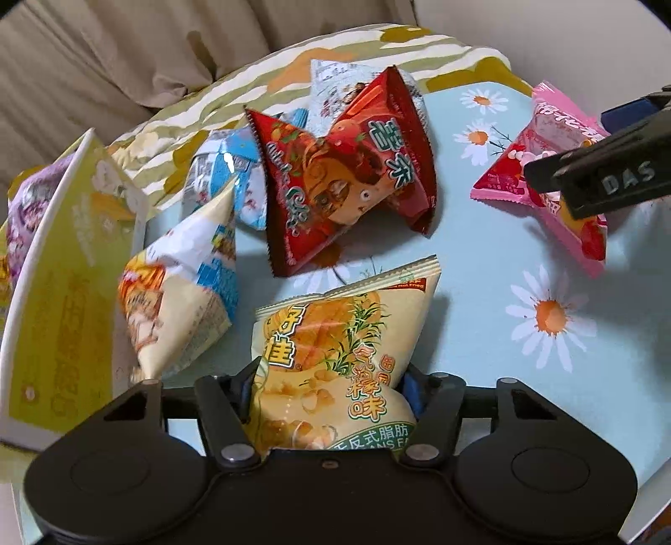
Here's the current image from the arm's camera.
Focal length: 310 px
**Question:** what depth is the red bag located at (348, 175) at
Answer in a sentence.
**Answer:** I'd say 153mm.

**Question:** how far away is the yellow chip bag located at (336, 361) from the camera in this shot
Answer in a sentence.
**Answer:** The depth is 113mm.

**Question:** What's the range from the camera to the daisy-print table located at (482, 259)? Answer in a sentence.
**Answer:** Its depth is about 177mm.

